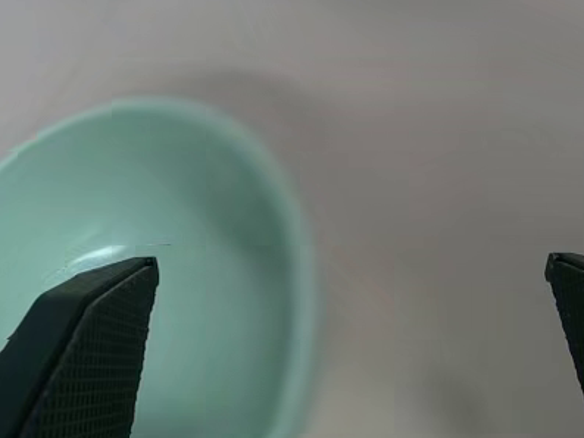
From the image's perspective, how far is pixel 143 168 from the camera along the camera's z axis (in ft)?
0.660

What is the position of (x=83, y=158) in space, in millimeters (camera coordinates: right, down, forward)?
(-72, -21, 201)

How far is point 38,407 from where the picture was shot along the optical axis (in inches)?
2.37

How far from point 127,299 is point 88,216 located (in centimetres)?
13.3

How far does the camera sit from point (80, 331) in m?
0.070

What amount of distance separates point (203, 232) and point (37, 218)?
2.34 inches

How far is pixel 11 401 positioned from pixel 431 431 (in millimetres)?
102

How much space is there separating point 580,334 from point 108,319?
0.072 meters

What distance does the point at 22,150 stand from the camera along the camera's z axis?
0.199 m

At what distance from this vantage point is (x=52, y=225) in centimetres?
20.9

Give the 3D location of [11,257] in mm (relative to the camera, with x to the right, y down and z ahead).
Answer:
(-100, 14, 207)

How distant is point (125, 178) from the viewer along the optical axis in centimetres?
20.4

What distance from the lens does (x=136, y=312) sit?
9.2 cm

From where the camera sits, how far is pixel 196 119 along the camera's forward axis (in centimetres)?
18.7
